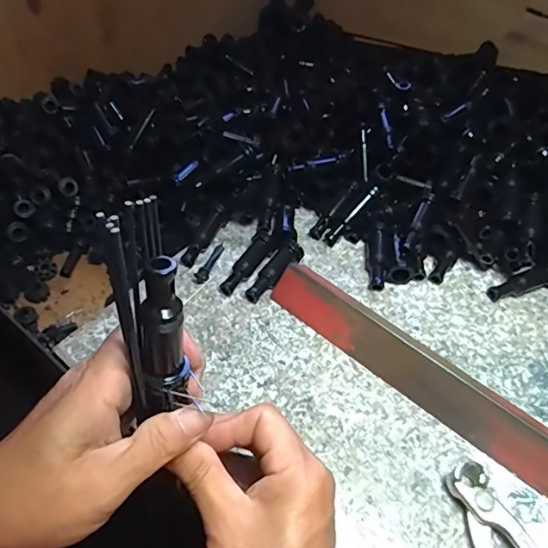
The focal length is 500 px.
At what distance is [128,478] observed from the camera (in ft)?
0.70

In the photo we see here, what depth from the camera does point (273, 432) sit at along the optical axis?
24.7cm

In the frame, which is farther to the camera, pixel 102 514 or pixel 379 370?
pixel 379 370

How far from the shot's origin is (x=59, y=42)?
1.762ft

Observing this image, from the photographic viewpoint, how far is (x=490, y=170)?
47.3cm

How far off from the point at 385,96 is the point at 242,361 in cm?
34.9

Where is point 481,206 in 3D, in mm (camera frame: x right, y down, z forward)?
(190, -62, 456)

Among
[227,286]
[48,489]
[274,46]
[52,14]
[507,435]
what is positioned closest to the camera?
[48,489]

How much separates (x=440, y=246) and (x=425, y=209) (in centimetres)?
3.8

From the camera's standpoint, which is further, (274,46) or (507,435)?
(274,46)

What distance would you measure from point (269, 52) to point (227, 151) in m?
0.28

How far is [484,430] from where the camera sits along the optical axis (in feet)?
1.19

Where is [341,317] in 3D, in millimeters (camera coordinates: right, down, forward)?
(56, 36, 413)

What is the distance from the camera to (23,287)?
46.0cm

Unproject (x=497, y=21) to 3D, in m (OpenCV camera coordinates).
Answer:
(0.272, -0.307, 0.605)

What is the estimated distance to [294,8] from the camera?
2.525ft

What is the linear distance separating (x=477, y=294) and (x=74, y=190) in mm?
397

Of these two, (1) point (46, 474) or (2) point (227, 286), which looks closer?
(1) point (46, 474)

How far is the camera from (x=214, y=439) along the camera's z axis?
257mm

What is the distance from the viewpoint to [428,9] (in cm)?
63.1

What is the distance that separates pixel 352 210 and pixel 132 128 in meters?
0.24

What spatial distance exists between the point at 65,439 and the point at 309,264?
298mm

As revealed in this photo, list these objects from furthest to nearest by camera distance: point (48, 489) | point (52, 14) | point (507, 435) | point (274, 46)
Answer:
point (274, 46)
point (52, 14)
point (507, 435)
point (48, 489)
